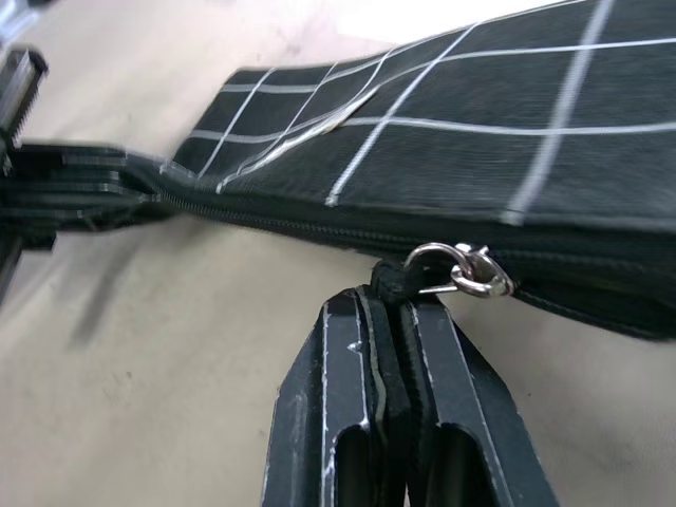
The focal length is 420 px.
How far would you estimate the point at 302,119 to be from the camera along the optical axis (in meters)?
0.168

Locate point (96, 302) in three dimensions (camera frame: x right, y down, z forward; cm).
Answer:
(-11.2, 2.3, 19.6)

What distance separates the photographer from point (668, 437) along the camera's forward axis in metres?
0.094

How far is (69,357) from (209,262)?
3.09 inches

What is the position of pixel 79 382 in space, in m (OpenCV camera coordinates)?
(-0.108, 0.055, 0.176)

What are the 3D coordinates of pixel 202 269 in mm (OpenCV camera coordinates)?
(-56, 7, 181)

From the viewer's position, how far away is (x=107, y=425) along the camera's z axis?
16.0cm

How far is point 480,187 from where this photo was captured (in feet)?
0.268

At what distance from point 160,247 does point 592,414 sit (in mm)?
180

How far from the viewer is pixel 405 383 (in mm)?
66

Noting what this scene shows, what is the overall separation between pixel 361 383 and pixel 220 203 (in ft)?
0.278

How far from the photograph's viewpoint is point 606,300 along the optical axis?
74mm

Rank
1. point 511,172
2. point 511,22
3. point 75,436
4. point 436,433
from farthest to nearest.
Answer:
point 75,436
point 511,22
point 511,172
point 436,433

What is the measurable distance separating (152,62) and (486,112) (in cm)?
28.5

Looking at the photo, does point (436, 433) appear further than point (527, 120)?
No

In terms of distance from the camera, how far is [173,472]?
13.9cm

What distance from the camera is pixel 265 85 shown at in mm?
217

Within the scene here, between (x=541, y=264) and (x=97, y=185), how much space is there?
0.167m

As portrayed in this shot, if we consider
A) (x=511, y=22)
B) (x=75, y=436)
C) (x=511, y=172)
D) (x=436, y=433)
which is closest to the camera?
(x=436, y=433)

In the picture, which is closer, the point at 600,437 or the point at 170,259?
the point at 600,437

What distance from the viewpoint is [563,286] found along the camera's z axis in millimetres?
76

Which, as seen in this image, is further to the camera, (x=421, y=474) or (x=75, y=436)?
(x=75, y=436)

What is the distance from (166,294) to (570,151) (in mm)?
162
